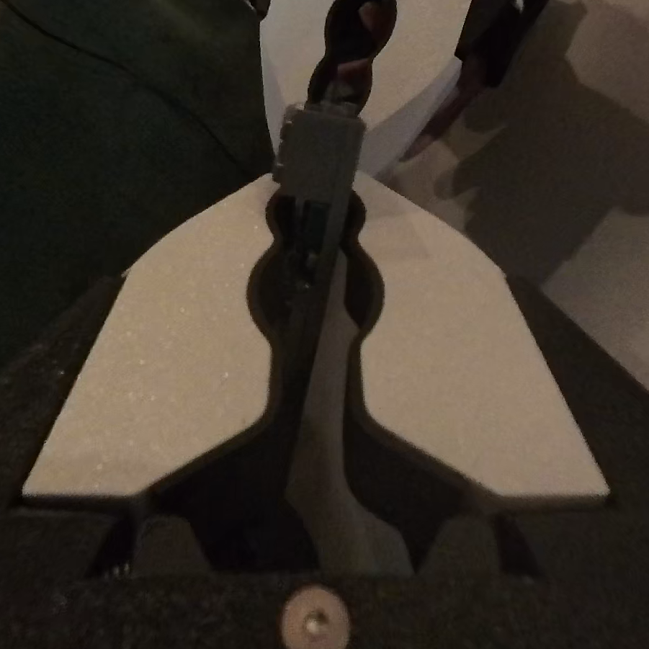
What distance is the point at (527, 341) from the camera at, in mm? approx. 85 millimetres
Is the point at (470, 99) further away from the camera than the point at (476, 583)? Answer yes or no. yes
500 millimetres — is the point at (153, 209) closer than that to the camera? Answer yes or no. yes
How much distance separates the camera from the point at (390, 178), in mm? approx. 284 millimetres
